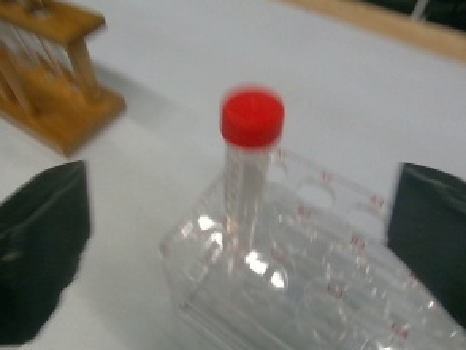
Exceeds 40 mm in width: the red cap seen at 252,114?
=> No
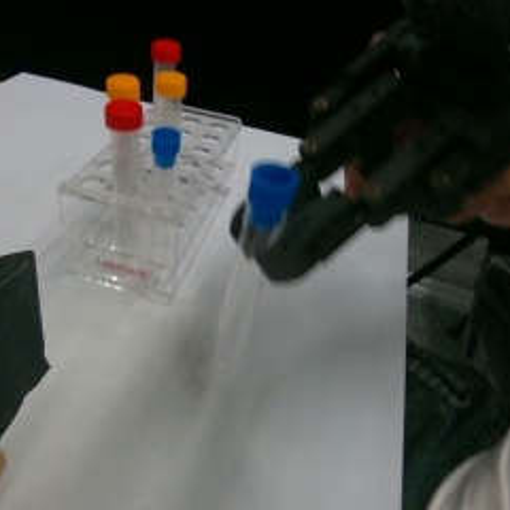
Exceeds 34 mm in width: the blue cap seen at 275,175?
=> No
